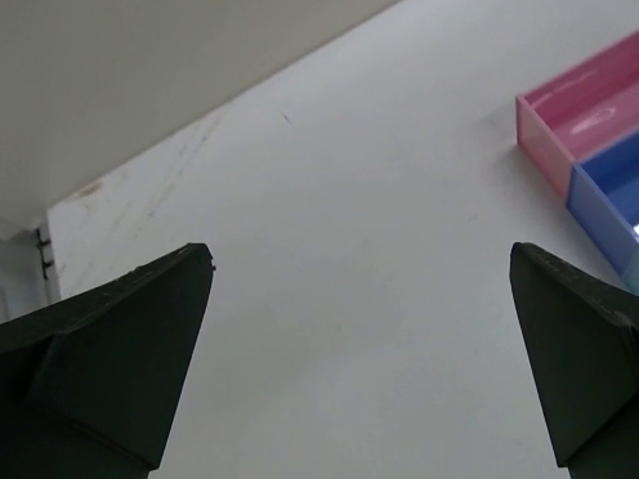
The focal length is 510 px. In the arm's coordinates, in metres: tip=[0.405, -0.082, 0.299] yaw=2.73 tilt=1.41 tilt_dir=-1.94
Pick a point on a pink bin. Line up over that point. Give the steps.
Pink bin: at (625, 88)
Where the gripper would land: (462, 393)
Gap right in the picture ≈ 0.172 m
Gap up in the picture ≈ 0.251 m
Picture right, in the arm's axes = (cos(yaw), sin(yaw)) = (cos(2.73), sin(2.73)) = (-0.916, 0.400)
Picture up, in the arm's axes = (-sin(yaw), cos(yaw)) = (-0.400, -0.916)
Move = gap right × picture right + gap up × picture up = 0.172 × (-0.916, 0.400) + 0.251 × (-0.400, -0.916) = (-0.258, -0.161) m
Goal = tip + move = (0.405, -0.082) + (-0.258, -0.161) = (0.147, -0.243) m
Length of the move = √((-0.258)² + (-0.161)²) = 0.304 m
Lined up before the move (within 0.02 m)? 0.304 ≥ 0.02, so no
